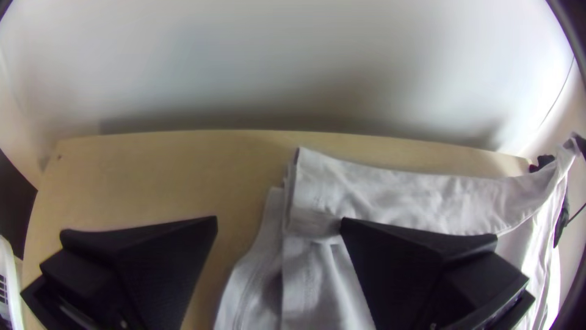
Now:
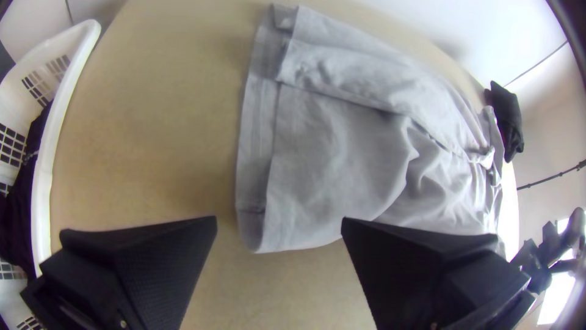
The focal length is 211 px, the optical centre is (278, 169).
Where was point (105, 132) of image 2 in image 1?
out of view
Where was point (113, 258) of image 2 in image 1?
on the gripper
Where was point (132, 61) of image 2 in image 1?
out of view
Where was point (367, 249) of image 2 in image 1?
on the gripper
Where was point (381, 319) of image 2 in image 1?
on the gripper
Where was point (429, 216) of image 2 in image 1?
out of view
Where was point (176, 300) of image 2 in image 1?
on the gripper
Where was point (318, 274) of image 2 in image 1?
out of view
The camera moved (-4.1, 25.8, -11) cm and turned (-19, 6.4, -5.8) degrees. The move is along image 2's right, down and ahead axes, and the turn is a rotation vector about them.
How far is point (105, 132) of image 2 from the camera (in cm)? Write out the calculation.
In image 1: out of view, so can't triangulate
Depth by eye: about 14.7 cm
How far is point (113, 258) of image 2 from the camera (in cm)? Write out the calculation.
In image 1: it moves with the camera, so can't triangulate
Depth by eye: about 3.7 cm
